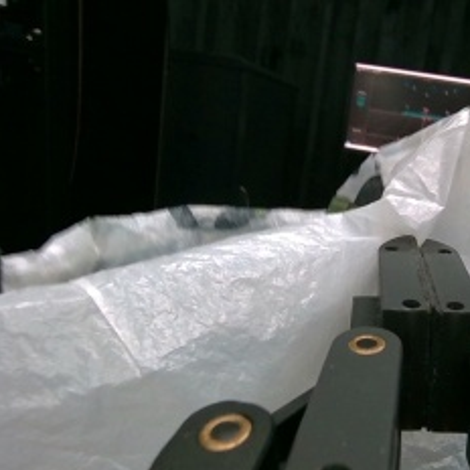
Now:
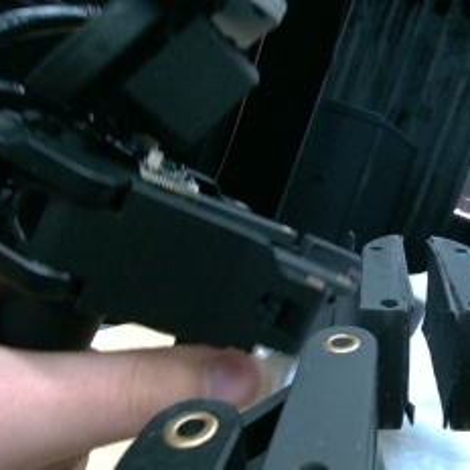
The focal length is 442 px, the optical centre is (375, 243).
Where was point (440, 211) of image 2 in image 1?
[335, 149]
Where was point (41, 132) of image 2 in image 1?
out of view
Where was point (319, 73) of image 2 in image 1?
[156, 22]
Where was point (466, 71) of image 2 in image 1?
out of view
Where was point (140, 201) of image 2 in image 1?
out of view
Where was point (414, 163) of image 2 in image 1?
[297, 102]
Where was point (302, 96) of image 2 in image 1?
[145, 50]
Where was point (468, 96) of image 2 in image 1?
[338, 21]
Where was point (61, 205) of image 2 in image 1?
out of view
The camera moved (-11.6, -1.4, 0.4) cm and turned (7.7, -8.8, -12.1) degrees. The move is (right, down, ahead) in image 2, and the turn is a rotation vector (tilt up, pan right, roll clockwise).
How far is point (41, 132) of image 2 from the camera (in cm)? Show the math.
In image 1: out of view, so can't triangulate
Depth by eye ≈ 7.7 cm
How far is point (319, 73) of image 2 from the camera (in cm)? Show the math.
In image 1: (156, 22)
Lens distortion: small
Corrected for the turn = (156, 22) rotated by (-7.7, 8.8, 12.1) degrees = (283, 72)
Disparity in x = 283 - 319 = -36 px
Pixels from centre = 283 - 375 = -92 px
Depth = (focal length × move right - pixels from centre × move ahead) / disparity = (442 × (-11.6) - (-92) × 0.4) / (-36) = (-5127.2 - (-36.8)) / (-36) = -5090.4 / (-36) = 141.4 cm
